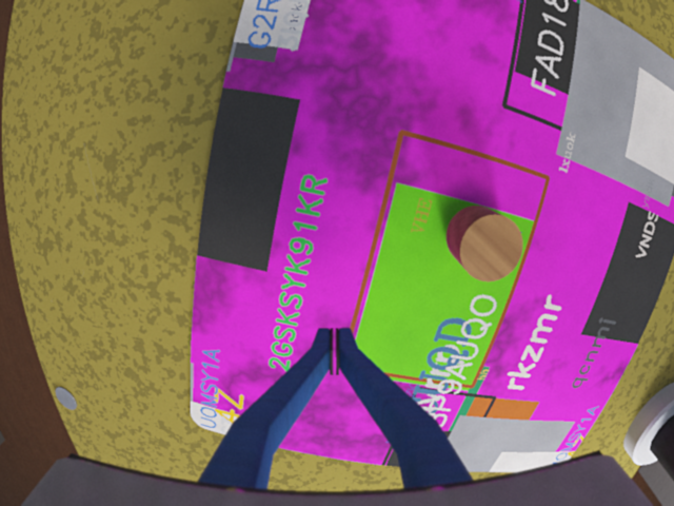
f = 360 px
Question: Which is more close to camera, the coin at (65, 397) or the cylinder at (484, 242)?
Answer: The cylinder

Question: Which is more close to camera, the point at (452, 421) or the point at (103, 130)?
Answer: The point at (103, 130)

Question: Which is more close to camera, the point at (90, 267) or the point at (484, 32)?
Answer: The point at (484, 32)

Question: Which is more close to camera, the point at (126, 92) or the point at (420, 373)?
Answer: The point at (126, 92)

